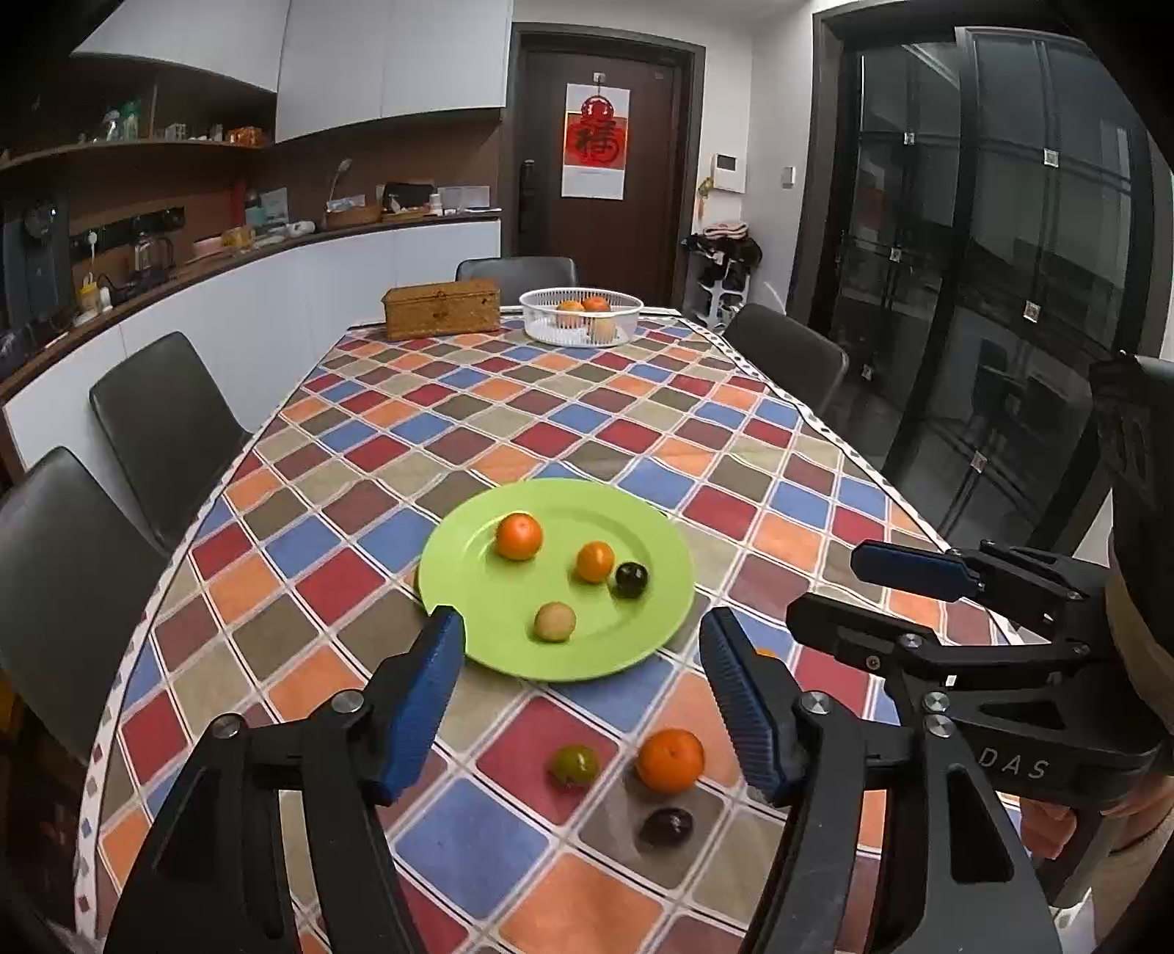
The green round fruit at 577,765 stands 2.3 cm high.
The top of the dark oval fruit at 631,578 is 2.8 cm above the table.
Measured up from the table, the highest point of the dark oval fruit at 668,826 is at 2.1 cm.
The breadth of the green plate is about 21.4 cm.
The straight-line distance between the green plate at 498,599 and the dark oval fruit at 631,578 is 10.3 cm.
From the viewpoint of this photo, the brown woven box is 87.3 cm away.
